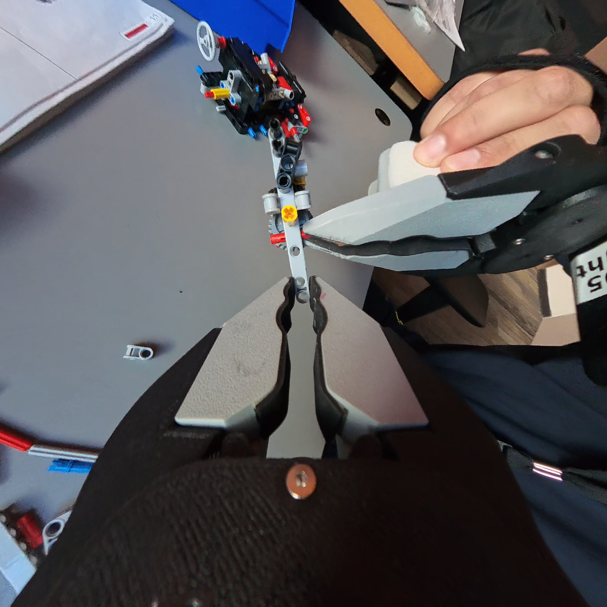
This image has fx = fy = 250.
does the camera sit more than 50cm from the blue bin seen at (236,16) no
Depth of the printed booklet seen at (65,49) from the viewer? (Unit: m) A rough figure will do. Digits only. 0.19
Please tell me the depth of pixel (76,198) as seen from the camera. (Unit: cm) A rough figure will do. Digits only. 17
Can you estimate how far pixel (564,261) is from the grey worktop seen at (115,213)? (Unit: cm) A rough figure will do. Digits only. 37
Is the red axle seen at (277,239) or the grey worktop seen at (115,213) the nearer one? red axle
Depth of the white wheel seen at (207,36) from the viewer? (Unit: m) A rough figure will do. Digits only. 0.21
